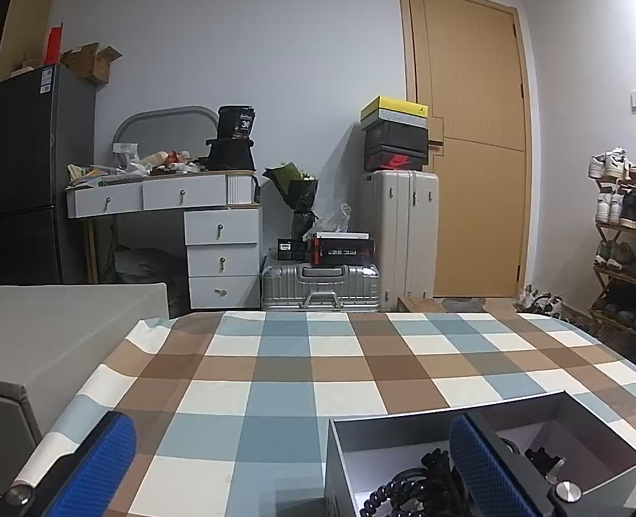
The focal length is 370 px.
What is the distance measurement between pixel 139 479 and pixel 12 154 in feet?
6.650

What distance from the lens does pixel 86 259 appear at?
1.742 metres

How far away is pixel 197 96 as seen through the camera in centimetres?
193.3

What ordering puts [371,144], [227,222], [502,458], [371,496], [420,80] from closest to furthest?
[502,458] → [371,496] → [227,222] → [371,144] → [420,80]

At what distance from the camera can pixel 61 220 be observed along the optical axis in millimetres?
1534

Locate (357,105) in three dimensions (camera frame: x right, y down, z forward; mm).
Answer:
(238, -903, 2036)

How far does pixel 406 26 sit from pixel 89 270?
7.791 feet

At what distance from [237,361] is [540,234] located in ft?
8.025

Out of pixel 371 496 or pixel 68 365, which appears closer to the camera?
pixel 371 496

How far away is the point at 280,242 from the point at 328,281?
29.4 cm

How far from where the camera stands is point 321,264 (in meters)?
1.466

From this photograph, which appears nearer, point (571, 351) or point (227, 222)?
point (571, 351)

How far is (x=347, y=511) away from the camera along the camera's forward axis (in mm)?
135

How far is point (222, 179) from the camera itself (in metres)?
1.581

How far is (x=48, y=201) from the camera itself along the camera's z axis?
1467 mm

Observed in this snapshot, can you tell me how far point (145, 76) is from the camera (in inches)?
73.80

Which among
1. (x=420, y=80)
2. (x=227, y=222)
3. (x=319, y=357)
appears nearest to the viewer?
(x=319, y=357)

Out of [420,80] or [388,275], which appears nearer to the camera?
[388,275]

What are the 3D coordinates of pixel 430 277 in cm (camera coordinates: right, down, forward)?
(53.9, 8.1, 171.1)

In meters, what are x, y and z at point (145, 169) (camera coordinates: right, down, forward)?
(-0.807, -0.448, 1.591)

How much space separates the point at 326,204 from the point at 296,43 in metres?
1.008

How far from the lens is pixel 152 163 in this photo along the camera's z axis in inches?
65.09

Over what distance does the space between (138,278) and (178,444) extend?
170.8cm
